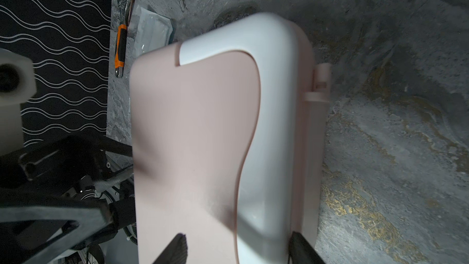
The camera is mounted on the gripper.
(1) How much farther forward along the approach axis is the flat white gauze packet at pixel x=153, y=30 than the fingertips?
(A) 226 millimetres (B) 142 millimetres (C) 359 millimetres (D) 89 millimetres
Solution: (C) 359 millimetres
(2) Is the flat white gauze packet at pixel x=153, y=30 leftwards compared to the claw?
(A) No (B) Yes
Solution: (B) Yes
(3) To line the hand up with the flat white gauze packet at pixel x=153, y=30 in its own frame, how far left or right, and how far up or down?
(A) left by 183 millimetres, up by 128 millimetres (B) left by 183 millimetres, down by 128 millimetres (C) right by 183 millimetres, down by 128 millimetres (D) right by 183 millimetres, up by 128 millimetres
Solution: (A) left by 183 millimetres, up by 128 millimetres
